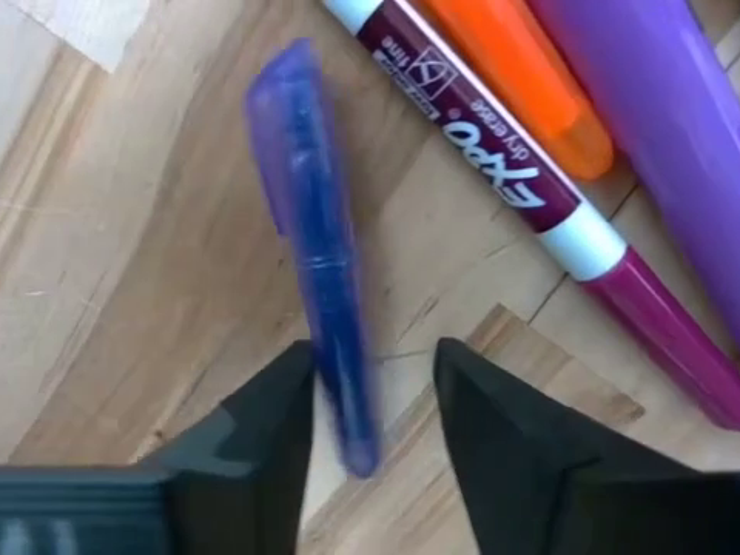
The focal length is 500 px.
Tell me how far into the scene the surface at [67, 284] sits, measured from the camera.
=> 3.6 in
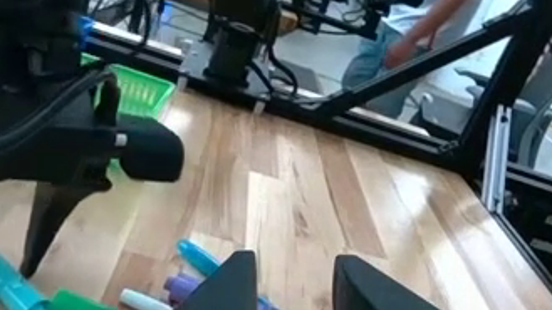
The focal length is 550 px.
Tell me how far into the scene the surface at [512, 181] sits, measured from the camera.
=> 31.0 in
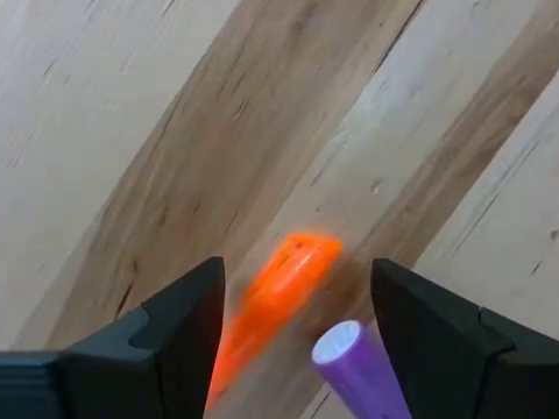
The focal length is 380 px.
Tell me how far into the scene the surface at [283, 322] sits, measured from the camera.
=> 4.5 in
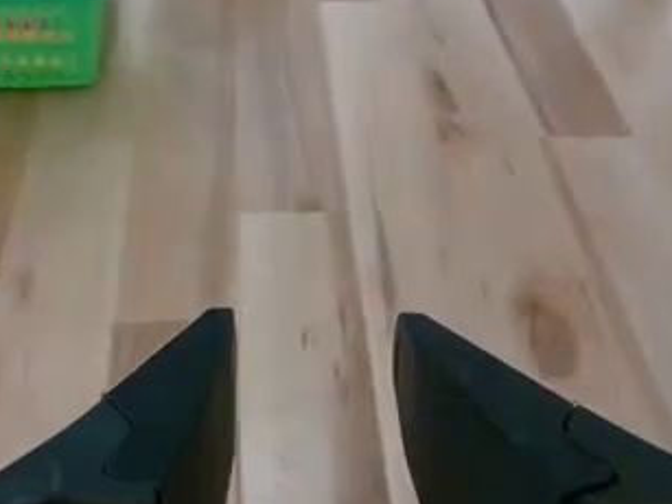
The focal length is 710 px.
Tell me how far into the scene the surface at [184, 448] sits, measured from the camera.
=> 2.5 in
